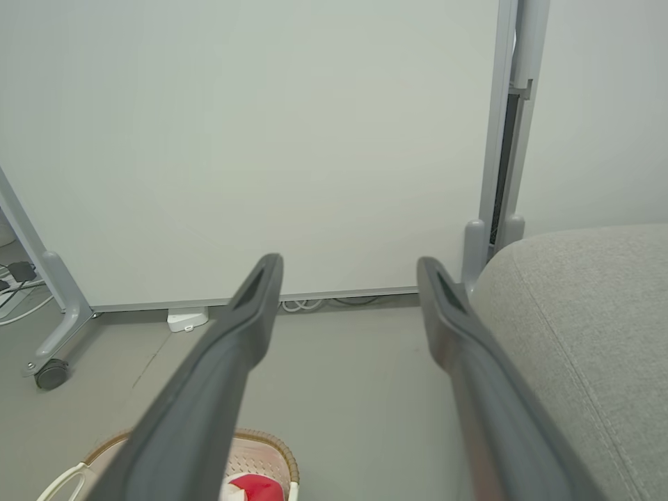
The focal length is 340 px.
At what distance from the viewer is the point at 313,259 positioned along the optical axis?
748mm

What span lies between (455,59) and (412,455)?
644 mm

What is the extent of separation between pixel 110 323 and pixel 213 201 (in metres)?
0.510

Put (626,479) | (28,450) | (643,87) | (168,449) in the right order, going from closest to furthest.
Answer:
(168,449), (626,479), (643,87), (28,450)

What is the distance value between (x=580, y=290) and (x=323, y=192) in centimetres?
46.4

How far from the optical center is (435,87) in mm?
556

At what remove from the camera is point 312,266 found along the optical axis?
76.1 cm

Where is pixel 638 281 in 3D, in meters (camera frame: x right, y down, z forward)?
(0.286, 0.029, 0.296)

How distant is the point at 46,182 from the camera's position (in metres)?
0.689

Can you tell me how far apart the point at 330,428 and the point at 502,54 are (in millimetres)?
691

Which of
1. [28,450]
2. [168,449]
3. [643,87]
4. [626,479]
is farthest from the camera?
[28,450]

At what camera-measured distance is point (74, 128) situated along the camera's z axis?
0.627 m

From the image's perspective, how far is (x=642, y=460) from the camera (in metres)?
0.189

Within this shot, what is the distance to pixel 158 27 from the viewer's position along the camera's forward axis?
1.761ft

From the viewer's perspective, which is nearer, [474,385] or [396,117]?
[474,385]

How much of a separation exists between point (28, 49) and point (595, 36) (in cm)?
93.0

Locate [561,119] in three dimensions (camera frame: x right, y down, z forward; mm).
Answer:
(402, -232, 568)

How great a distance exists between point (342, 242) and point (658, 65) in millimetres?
636

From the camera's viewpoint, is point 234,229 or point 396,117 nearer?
point 396,117

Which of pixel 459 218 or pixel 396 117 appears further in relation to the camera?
pixel 459 218

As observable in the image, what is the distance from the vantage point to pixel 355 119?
1.938 ft

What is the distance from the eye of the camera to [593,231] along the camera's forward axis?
1.338 ft

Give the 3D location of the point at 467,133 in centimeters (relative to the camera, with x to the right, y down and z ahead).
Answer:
(23.7, -21.0, 59.1)
